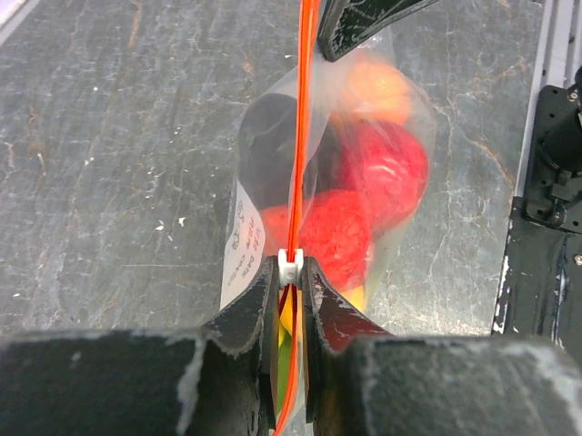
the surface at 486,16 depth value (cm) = 51.8
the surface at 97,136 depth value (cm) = 43.5
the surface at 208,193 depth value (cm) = 41.0
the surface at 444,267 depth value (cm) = 38.4
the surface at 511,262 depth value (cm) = 38.7
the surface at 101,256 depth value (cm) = 38.2
